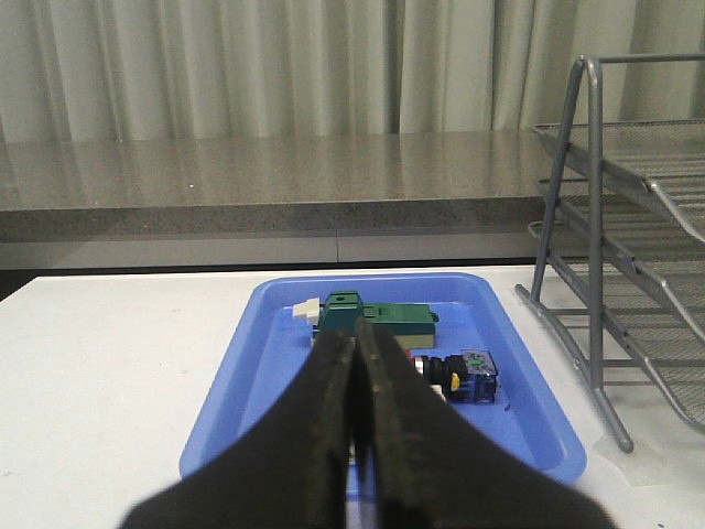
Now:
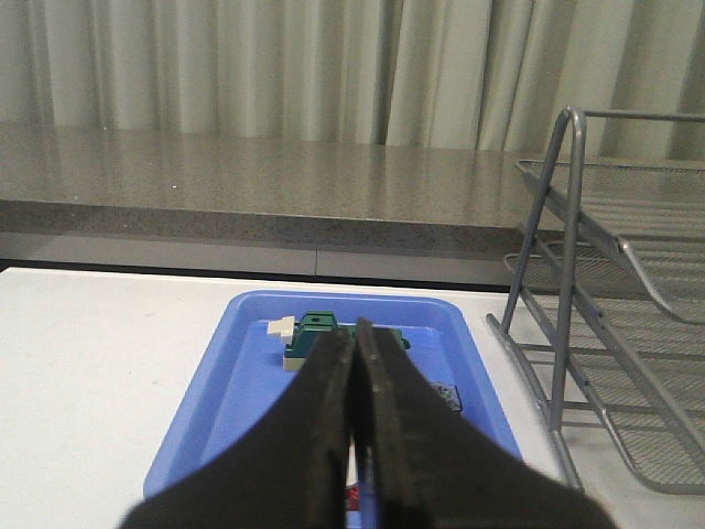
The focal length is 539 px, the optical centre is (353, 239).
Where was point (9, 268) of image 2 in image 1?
[36, 277]
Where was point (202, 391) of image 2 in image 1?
[232, 374]
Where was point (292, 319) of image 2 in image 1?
[317, 300]
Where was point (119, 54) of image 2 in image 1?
[129, 67]
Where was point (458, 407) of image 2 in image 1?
[493, 371]
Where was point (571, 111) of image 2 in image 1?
[585, 60]
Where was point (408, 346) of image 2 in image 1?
[436, 319]
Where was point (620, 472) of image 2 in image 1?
[670, 426]
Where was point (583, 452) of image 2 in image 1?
[629, 408]
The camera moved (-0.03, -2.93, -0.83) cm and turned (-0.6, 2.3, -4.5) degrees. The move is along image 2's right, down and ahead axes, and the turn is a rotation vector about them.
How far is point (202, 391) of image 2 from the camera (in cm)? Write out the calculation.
Same point in image 1: (232, 374)
Lens distortion: small
With the camera's turn undone = (232, 374) rotated by (0.6, -2.3, 4.5) degrees = (199, 359)
Parallax in y = 359 - 391 = -32 px
Pixels from centre = 359 - 239 = 120 px
Depth = (focal length · move down - pixels from centre · move ahead) / parallax = (539 · (-2.93) - 120 · (-0.83)) / (-32) = (-1579.27 - (-99.6)) / (-32) = -1479.67 / (-32) = 46.2 cm
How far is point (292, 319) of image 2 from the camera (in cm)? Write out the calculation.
Same point in image 1: (317, 300)
Lens distortion: small
With the camera's turn undone = (317, 300) rotated by (0.6, -2.3, 4.5) degrees = (291, 291)
Parallax in y = 291 - 319 = -28 px
Pixels from centre = 291 - 239 = 52 px
Depth = (focal length · move down - pixels from centre · move ahead) / parallax = (539 · (-2.93) - 52 · (-0.83)) / (-28) = (-1579.27 - (-43.16)) / (-28) = -1536.11 / (-28) = 54.9 cm
